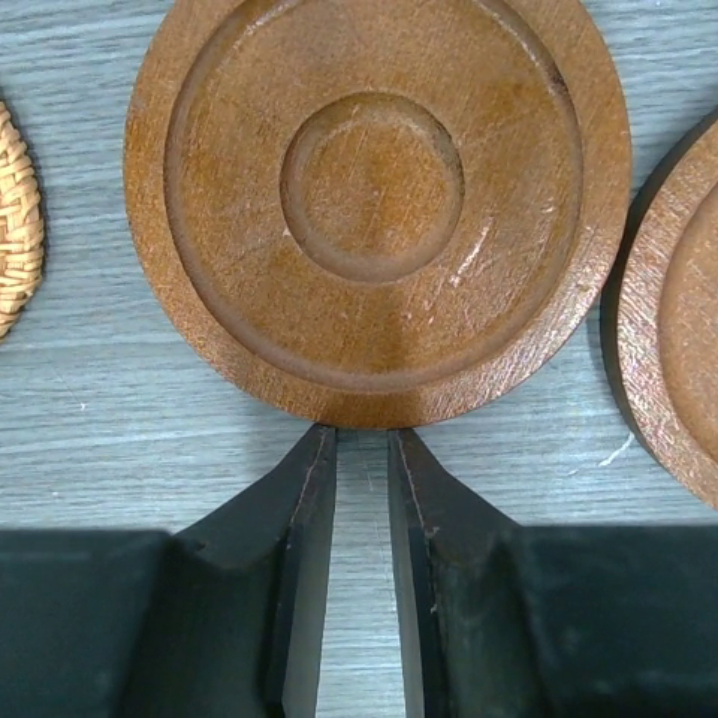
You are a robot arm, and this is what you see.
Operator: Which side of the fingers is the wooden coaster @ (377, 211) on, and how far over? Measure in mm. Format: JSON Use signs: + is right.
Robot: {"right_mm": 4}
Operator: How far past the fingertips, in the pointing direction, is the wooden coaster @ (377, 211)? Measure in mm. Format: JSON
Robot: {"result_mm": 29}
